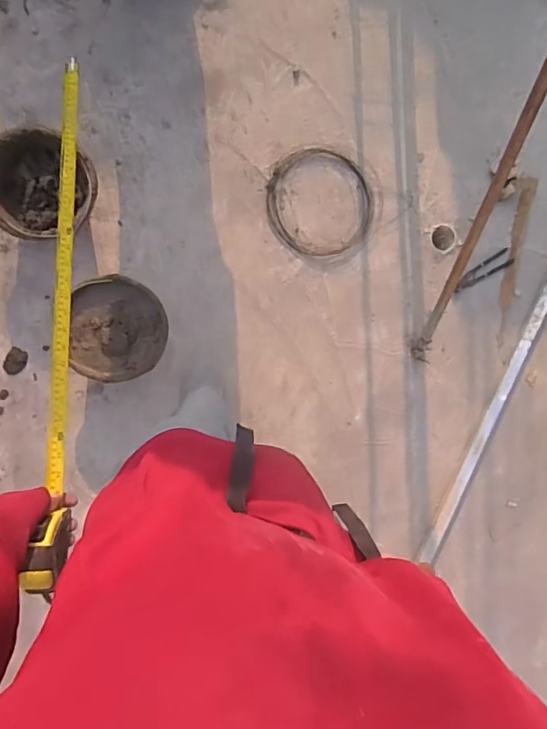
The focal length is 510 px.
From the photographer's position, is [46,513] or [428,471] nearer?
[46,513]

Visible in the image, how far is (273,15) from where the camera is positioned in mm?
1374

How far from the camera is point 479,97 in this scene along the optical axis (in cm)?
149.2

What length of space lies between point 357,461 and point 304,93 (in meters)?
1.020

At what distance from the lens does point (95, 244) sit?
1312 mm

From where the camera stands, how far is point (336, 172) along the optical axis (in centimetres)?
139.6

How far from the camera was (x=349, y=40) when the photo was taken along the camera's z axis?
1.407 m

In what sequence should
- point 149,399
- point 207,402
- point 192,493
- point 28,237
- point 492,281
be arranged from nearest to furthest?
1. point 192,493
2. point 207,402
3. point 28,237
4. point 149,399
5. point 492,281

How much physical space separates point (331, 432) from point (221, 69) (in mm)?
1023

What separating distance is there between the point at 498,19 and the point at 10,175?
1.391 meters

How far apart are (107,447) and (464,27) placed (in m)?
1.537

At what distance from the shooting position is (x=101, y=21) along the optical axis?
1325 mm

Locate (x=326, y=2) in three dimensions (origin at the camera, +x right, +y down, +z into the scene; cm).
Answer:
(14.5, -99.3, 139.1)

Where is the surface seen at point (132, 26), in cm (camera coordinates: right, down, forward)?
(-37.1, -88.8, 133.4)

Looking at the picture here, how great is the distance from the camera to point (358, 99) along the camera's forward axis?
1.424 metres

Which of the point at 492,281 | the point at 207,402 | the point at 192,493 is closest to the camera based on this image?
the point at 192,493

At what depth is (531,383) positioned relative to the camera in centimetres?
148.9

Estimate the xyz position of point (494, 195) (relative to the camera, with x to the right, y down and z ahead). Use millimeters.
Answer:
(468, -359, 1075)

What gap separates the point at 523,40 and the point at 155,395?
1.444 meters

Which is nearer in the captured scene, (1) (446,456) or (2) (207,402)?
(2) (207,402)

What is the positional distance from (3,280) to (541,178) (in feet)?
4.999

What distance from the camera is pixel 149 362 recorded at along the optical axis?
1.193 m

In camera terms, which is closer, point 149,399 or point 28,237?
point 28,237
